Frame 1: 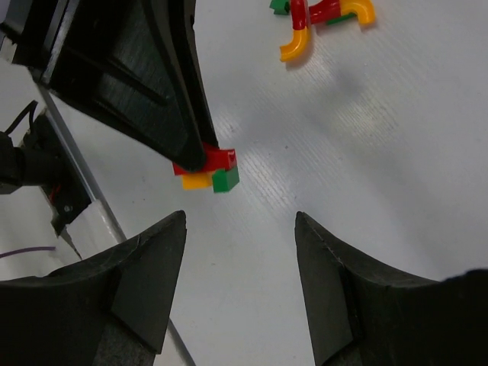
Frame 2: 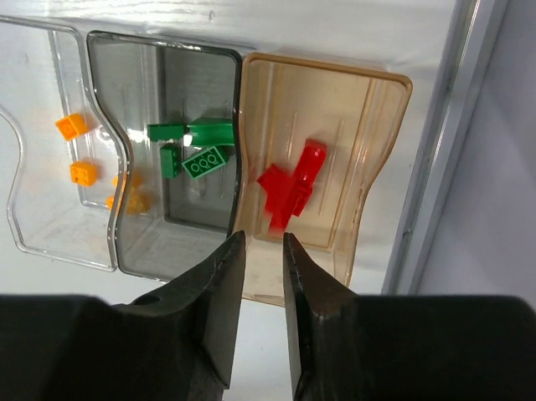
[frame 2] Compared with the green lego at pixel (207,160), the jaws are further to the right in the image.
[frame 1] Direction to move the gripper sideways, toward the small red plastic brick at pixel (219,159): left.
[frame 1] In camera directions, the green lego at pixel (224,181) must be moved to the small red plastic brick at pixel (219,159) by 0.3 centimeters left, 1.1 centimeters up and 0.1 centimeters forward.
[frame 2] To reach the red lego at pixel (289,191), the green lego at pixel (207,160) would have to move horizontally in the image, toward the right.
